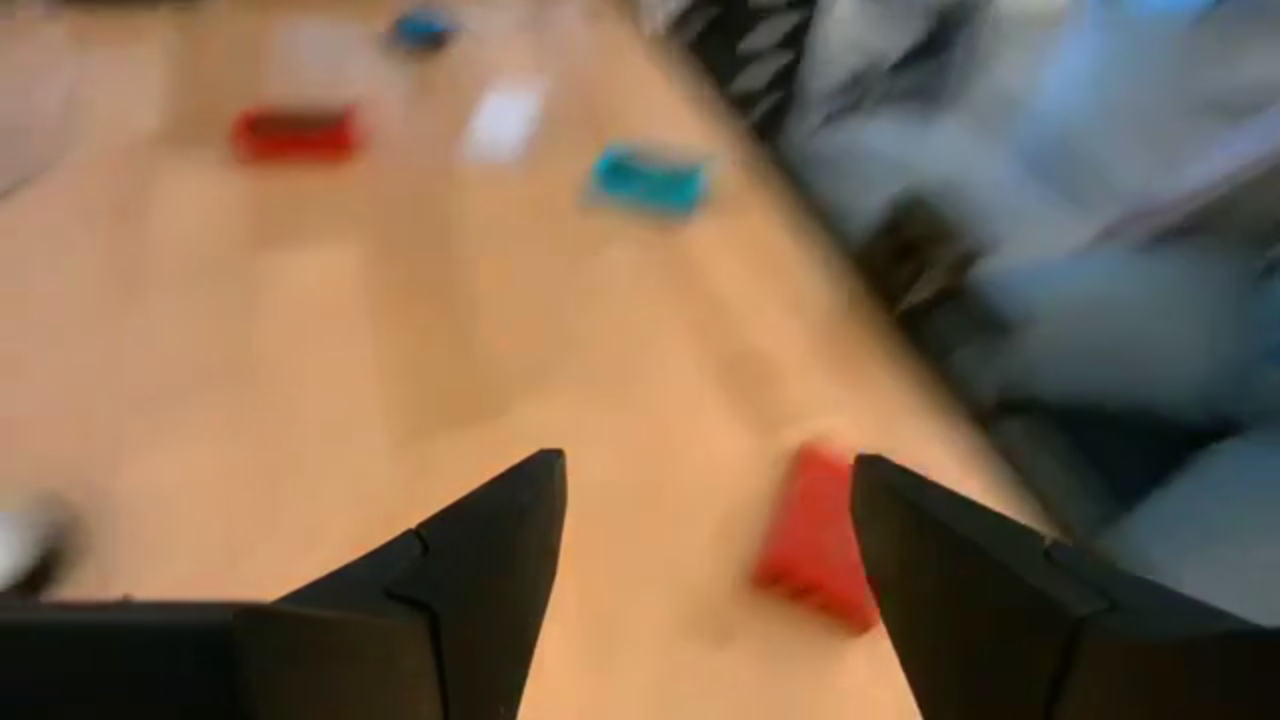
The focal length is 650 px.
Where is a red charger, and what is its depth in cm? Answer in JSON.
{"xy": [277, 133], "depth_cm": 35.8}
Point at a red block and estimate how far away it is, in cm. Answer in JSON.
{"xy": [811, 571], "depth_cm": 21.7}
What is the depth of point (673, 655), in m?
0.221
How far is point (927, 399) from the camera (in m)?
0.304
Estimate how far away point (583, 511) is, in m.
0.251
